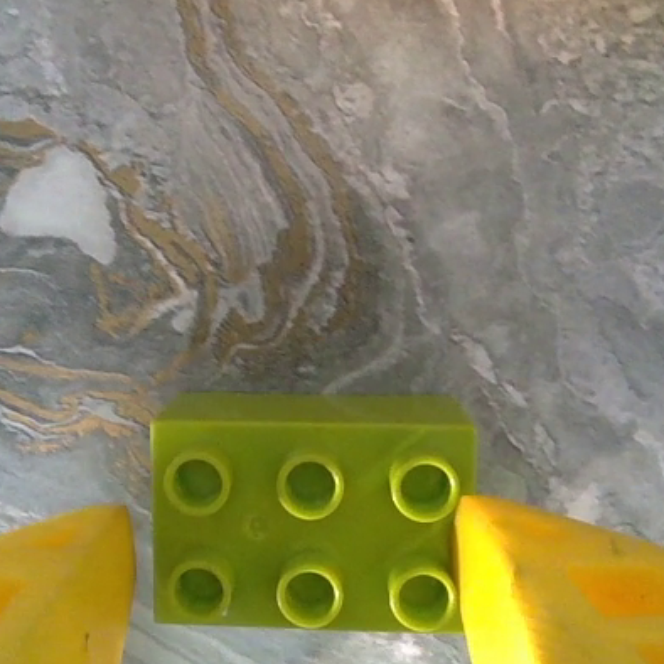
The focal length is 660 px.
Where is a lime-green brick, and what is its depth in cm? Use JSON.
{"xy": [310, 506], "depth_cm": 9.4}
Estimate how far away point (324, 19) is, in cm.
11.0
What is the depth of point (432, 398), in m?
0.11
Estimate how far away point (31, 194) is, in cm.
11.5
